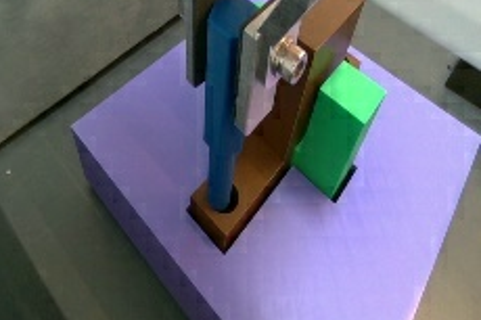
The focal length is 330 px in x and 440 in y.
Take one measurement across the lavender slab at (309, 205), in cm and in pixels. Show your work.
Physical size: about 23.9 cm
Edge pixels: (181, 303), (436, 110)
Apparent size = sqrt((436 - 181)^2 + (303 - 110)^2) = 320 px
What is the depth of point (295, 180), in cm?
22.9
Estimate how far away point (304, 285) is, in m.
0.192
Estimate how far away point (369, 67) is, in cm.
29.5
